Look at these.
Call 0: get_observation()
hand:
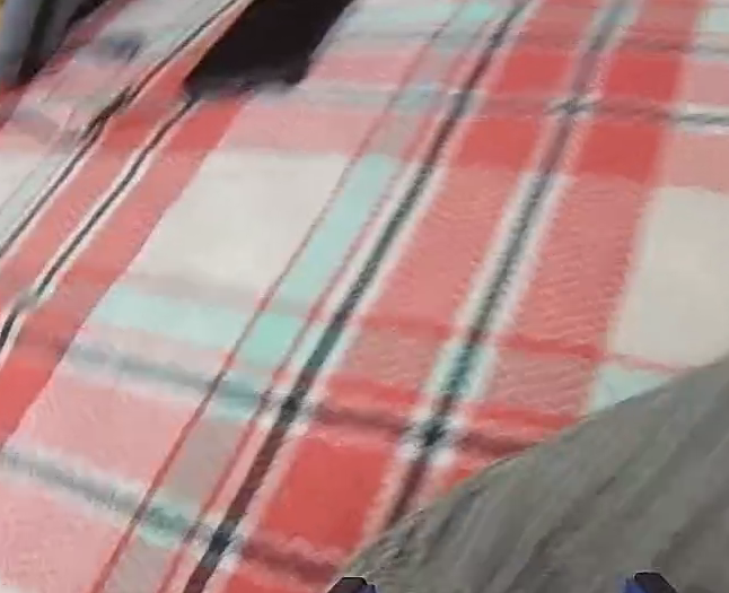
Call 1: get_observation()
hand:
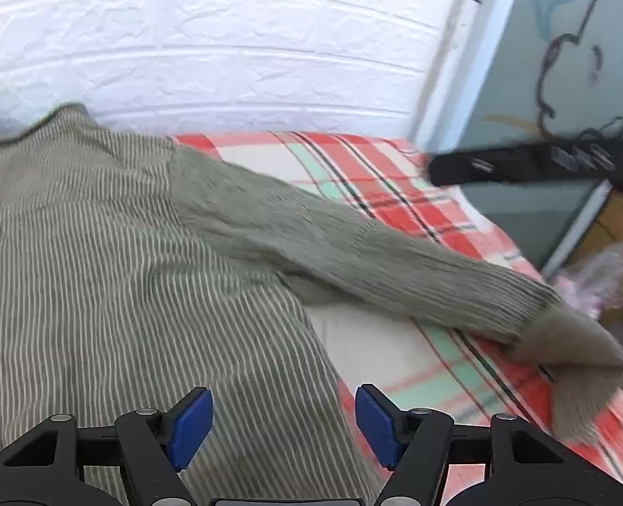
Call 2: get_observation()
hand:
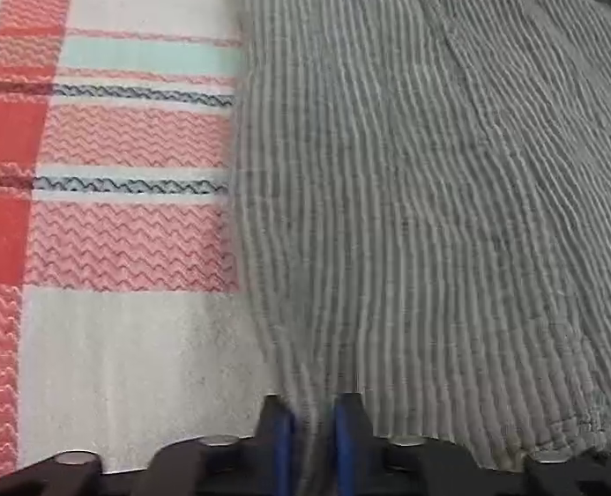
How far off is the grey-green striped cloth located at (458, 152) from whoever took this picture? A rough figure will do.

24 cm.

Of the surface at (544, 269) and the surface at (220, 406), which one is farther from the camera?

The surface at (544, 269).

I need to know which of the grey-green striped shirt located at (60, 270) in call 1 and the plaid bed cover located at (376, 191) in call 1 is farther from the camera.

The plaid bed cover.

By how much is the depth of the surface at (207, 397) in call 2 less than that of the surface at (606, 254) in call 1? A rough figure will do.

86 cm.

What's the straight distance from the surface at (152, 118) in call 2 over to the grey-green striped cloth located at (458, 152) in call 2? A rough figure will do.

11 cm.

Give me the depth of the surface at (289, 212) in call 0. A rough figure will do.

34 cm.

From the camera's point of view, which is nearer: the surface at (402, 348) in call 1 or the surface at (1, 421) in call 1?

The surface at (1, 421) in call 1.

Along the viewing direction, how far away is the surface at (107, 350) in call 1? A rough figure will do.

19 cm.

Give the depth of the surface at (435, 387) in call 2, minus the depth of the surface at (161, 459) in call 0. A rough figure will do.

-10 cm.

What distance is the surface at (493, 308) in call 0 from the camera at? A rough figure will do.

27 cm.

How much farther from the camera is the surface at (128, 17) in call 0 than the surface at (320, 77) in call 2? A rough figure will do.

32 cm.

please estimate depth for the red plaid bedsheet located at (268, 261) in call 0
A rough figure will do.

33 cm.

